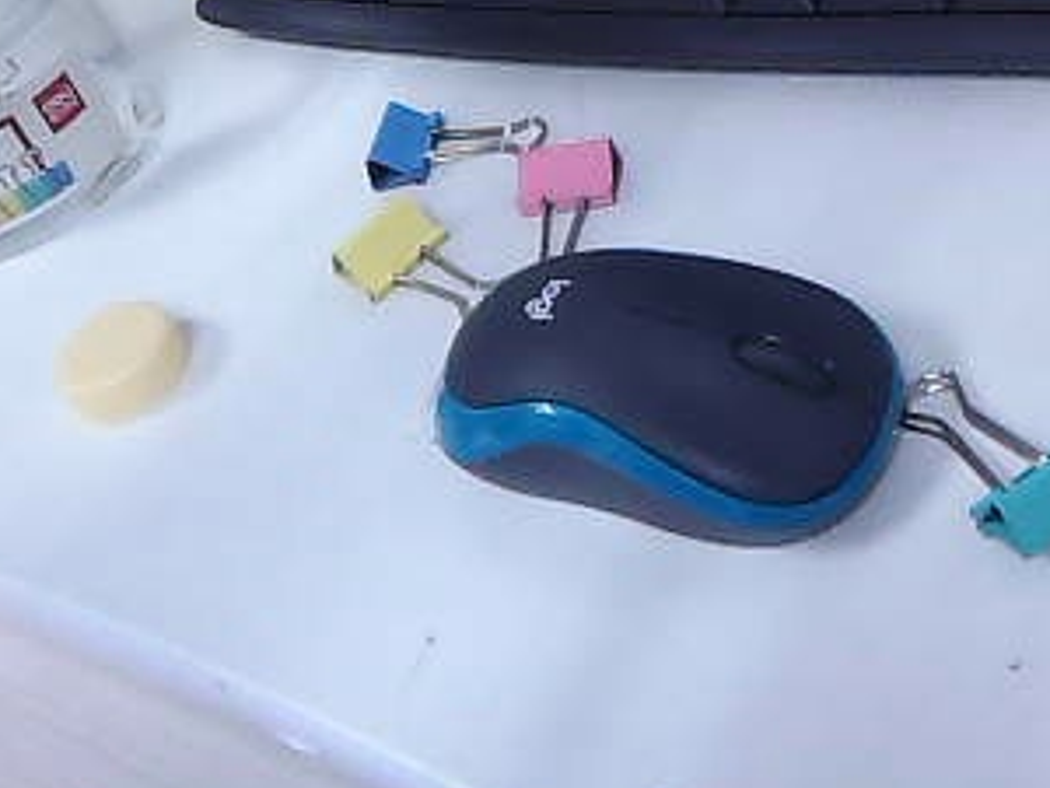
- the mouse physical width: 56 mm
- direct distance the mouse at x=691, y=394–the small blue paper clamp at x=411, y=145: 157 mm
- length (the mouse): 89 mm
